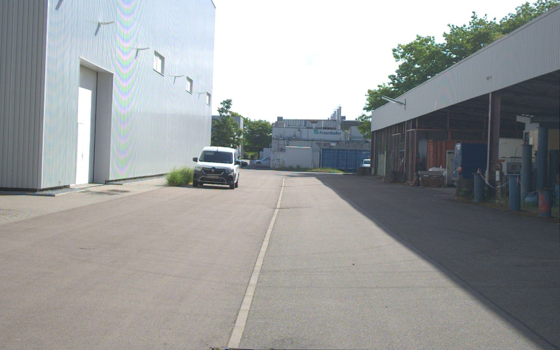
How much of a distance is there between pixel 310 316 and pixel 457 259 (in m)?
5.75

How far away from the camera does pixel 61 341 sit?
7.73 meters

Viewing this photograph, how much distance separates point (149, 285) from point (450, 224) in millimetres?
12890

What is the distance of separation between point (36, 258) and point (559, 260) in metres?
7.55

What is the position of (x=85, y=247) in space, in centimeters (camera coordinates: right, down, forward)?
(-279, 110, 1450)

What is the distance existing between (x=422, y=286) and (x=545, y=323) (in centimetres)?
261

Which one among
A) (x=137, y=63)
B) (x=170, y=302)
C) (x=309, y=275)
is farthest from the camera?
(x=137, y=63)

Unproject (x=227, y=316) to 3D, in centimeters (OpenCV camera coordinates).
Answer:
(-49, 137, 955)

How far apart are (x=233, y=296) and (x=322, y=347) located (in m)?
2.98

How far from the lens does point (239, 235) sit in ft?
60.8

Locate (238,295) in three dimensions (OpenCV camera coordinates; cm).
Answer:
(-43, 135, 1095)

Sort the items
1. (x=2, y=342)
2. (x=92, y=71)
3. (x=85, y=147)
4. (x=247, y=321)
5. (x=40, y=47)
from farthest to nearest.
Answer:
(x=92, y=71) > (x=85, y=147) > (x=40, y=47) > (x=247, y=321) > (x=2, y=342)

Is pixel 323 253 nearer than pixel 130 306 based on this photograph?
No

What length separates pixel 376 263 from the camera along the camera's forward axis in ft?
46.5

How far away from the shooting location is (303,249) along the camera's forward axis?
646 inches

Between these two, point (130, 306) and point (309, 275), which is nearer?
point (130, 306)

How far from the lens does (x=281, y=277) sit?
12642mm

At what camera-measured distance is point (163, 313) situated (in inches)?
376

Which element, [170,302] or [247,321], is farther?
[170,302]

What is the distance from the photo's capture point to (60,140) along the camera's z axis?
2996 cm

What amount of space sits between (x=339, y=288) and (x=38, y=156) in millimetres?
19092

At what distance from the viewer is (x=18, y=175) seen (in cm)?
2898

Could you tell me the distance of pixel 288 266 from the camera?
13966mm
